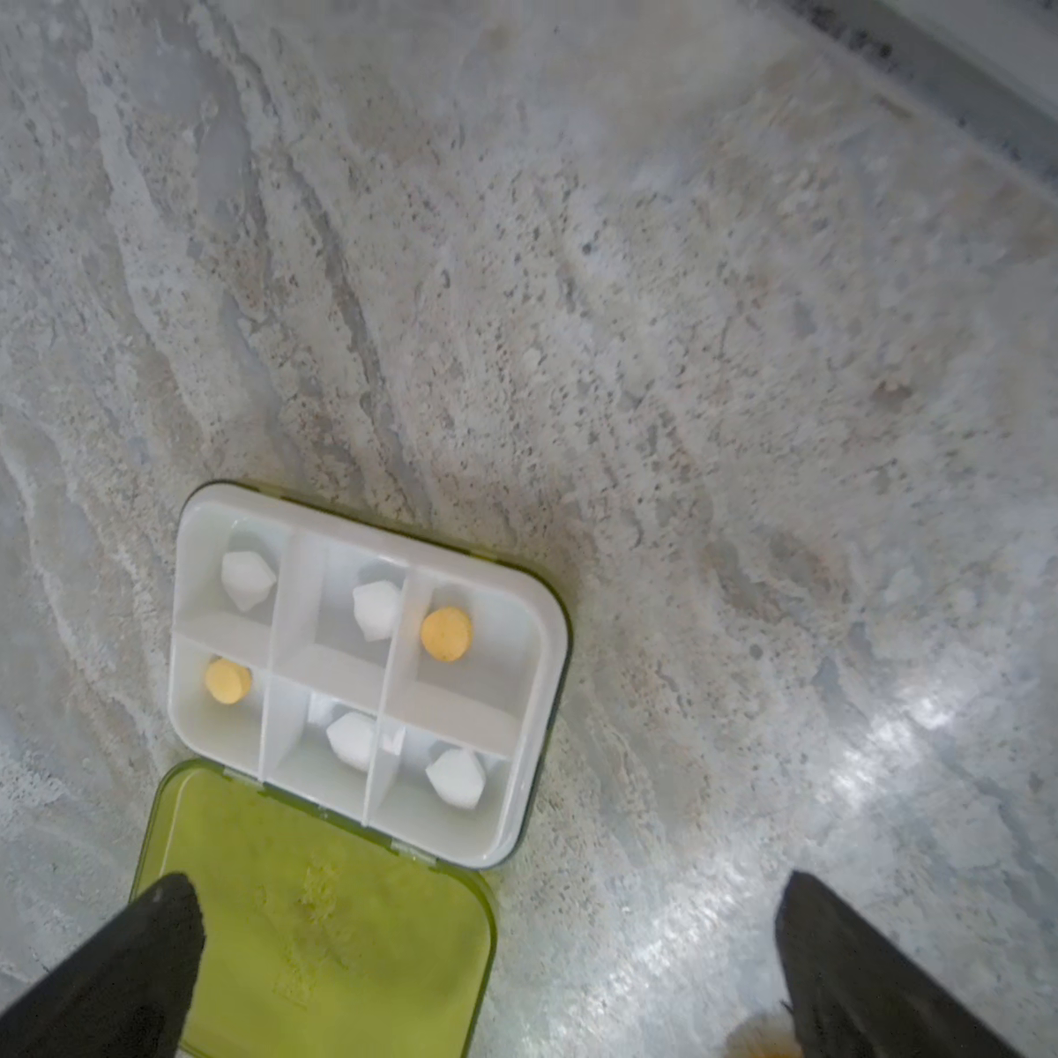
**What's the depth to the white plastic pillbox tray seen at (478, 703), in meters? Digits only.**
0.145

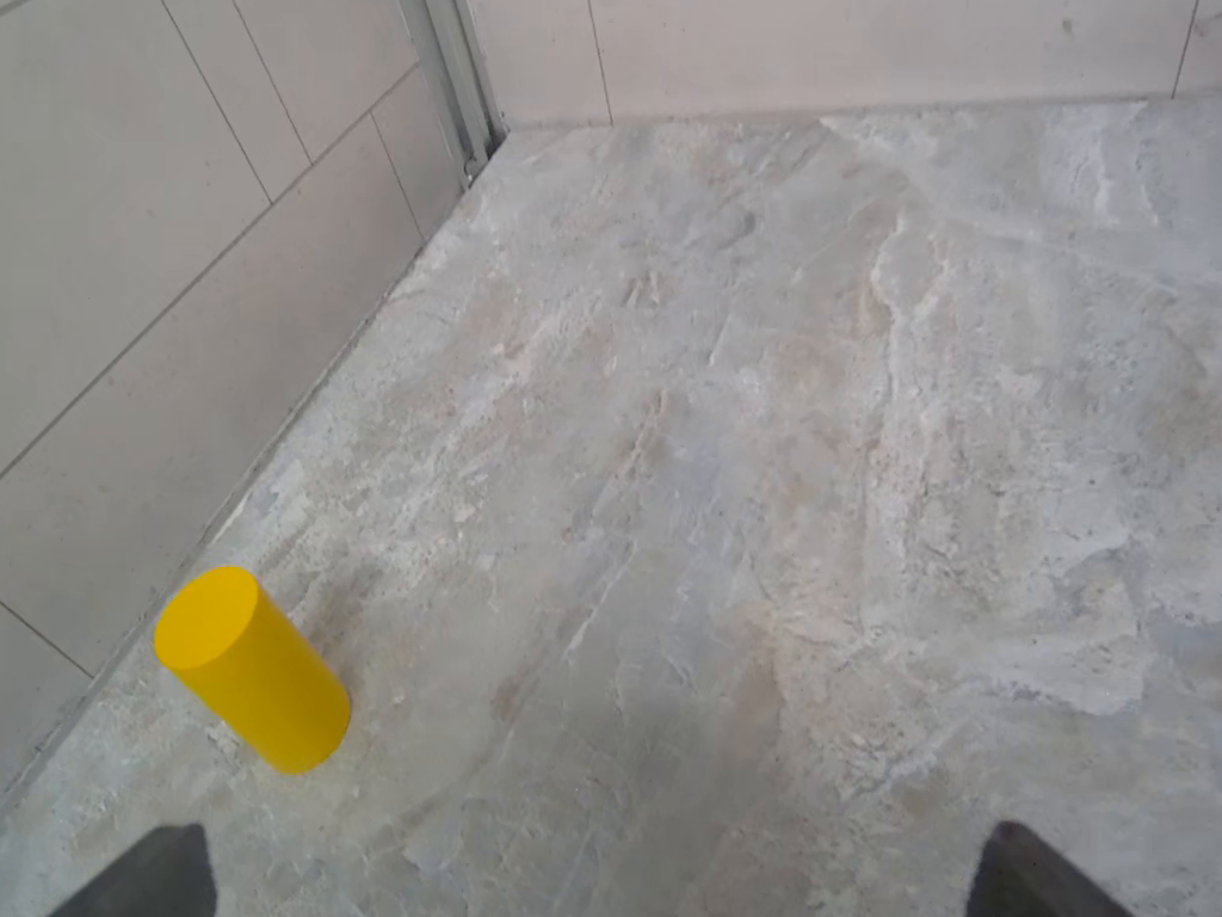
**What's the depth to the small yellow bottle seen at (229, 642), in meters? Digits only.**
0.207

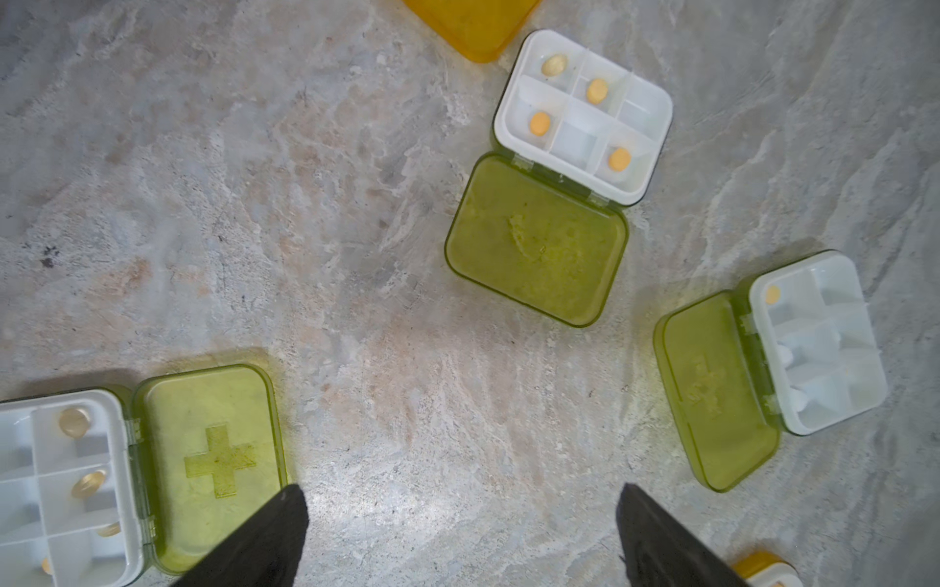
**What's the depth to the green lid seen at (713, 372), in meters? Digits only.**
0.210

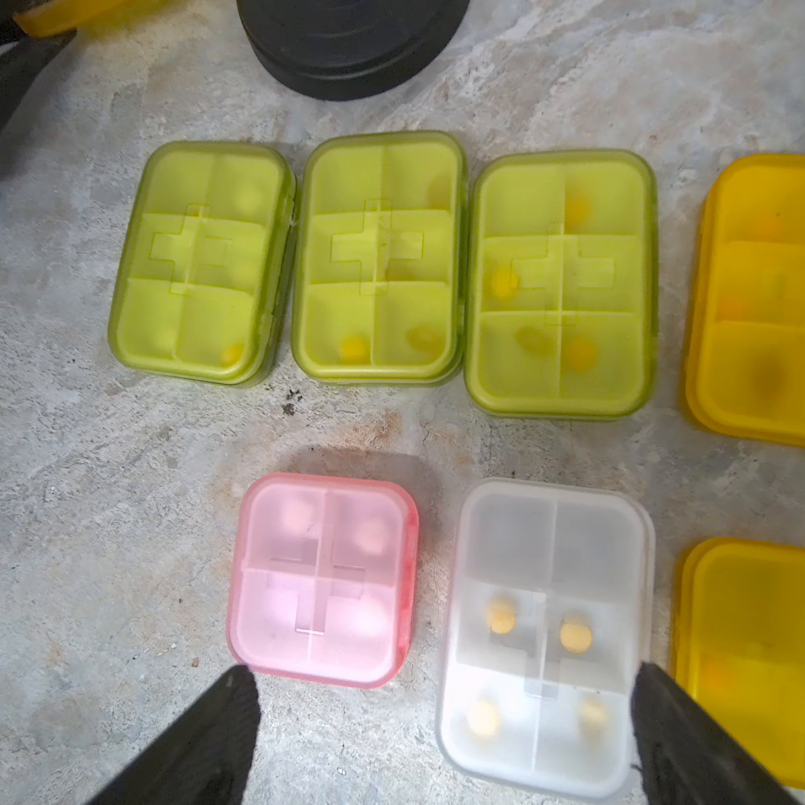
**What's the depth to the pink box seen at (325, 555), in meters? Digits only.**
0.172

